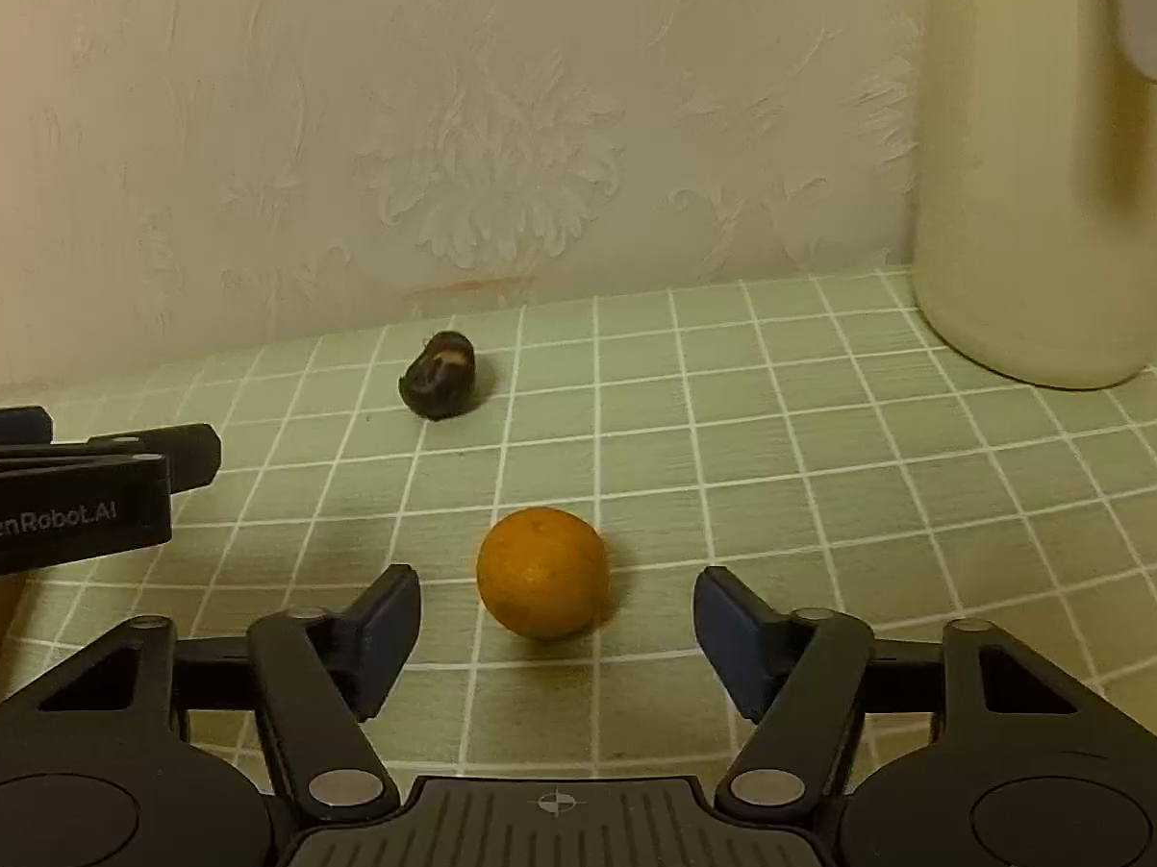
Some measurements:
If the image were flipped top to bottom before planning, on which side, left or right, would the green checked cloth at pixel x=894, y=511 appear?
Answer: right
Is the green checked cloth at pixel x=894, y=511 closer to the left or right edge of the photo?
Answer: right
